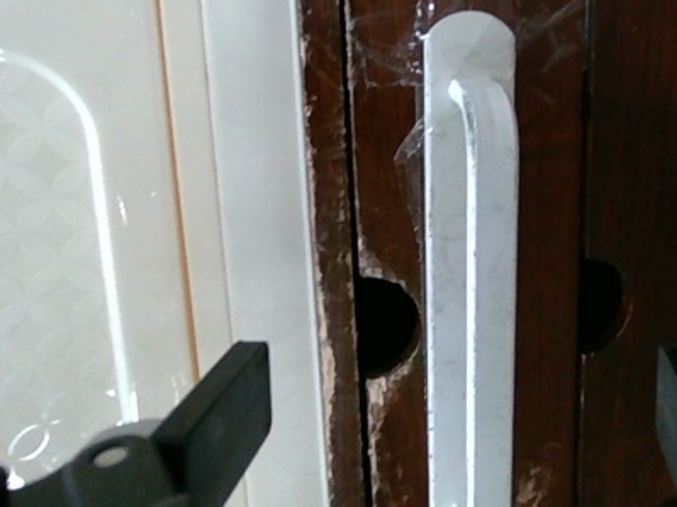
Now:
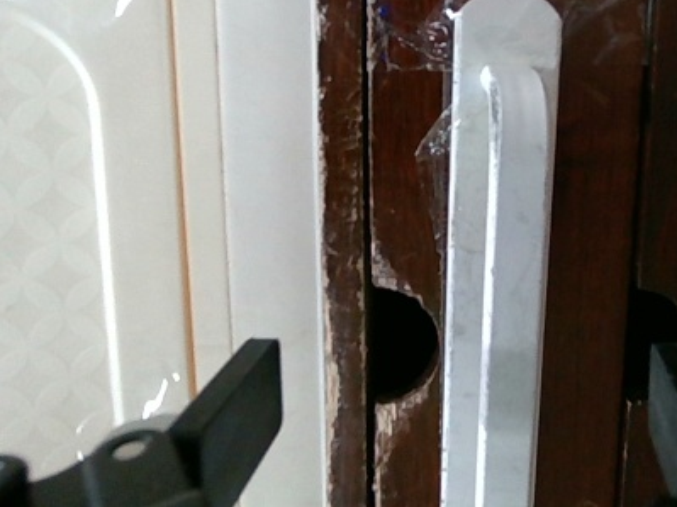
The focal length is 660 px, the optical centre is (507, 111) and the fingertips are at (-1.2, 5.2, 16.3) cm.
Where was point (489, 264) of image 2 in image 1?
[471, 248]
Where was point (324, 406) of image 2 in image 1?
[320, 386]
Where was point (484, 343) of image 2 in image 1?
[469, 314]
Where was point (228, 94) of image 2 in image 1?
[219, 116]
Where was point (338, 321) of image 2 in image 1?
[331, 310]
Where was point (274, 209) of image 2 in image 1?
[266, 216]
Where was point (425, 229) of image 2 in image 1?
[404, 223]
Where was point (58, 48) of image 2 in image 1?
[54, 83]
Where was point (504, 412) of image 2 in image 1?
[489, 371]
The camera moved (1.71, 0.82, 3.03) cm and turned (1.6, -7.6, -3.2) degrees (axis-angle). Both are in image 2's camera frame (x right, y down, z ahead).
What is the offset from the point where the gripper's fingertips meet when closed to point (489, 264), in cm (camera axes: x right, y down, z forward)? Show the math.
In image 1: (471, 248)
Lens distortion: small
Corrected for the turn = (471, 248) rotated by (-1.6, 7.6, 3.2) degrees = (551, 268)
Shift in x = 551 - 489 = 62 px
Pixels from centre = 551 - 507 = 44 px
Depth = (focal length × move right - pixels from centre × move ahead) / shift = (660 × 1.71 - 44 × 3.03) / 62 = (1128.6 - 133.32) / 62 = 995.28 / 62 = 16.1 cm
Right of the camera = (x - centre x) × depth / focal length = (489 - 507) × 16.1 / 660 = -0.4 cm
Down from the camera = (y - centre y) × depth / focal length = (264 - 111) × 16.1 / 660 = 3.7 cm
From the fingertips = (right, down, depth) - fingertips = (-0.4, 3.7, 16.1) - (-1.2, 5.2, 16.3) = (0.8, -1.5, -0.2) cm
Would the fingertips close on that exact spot? maybe
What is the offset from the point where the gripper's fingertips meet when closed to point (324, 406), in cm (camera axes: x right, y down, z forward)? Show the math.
In image 1: (320, 386)
Lens distortion: small
Corrected for the turn = (320, 386) rotated by (-1.6, 7.6, 3.2) degrees = (395, 391)
Shift in x = 395 - 324 = 71 px
Pixels from centre = 395 - 507 = -112 px
Depth = (focal length × move right - pixels from centre × move ahead) / shift = (660 × 1.71 - (-112) × 3.03) / 71 = (1128.6 - (-339.36)) / 71 = 1467.96 / 71 = 20.7 cm
Right of the camera = (x - centre x) × depth / focal length = (324 - 507) × 20.7 / 660 = -5.7 cm
Down from the camera = (y - centre y) × depth / focal length = (406 - 111) × 20.7 / 660 = 9.3 cm
From the fingertips = (right, down, depth) - fingertips = (-5.7, 9.3, 20.7) - (-1.2, 5.2, 16.3) = (-4.5, 4.1, 4.4) cm
Would the fingertips close on that exact spot? no
